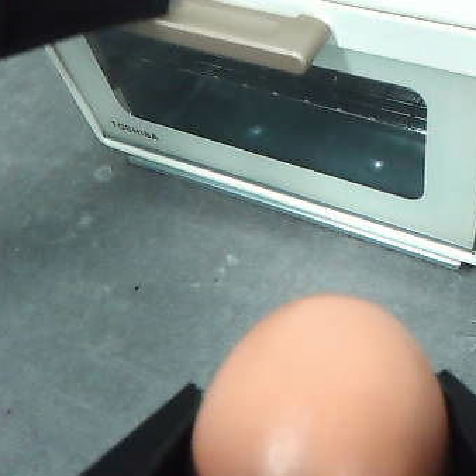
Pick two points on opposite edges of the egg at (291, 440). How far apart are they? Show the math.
Physical size ≈ 3.9 cm
Edges: (192, 440), (448, 440)
Size in pixels = 448 - 192 = 256 px
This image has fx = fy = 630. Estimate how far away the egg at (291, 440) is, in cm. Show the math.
Depth = focal length * physical size / size in pixels = 630 * 3.9 / 256 = 9.6 cm
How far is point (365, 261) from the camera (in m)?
0.44
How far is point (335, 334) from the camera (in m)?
0.10
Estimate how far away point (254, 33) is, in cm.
28.8
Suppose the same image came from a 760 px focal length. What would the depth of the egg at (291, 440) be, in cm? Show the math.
Depth = focal length * physical size / size in pixels = 760 * 3.9 / 256 = 11.6 cm
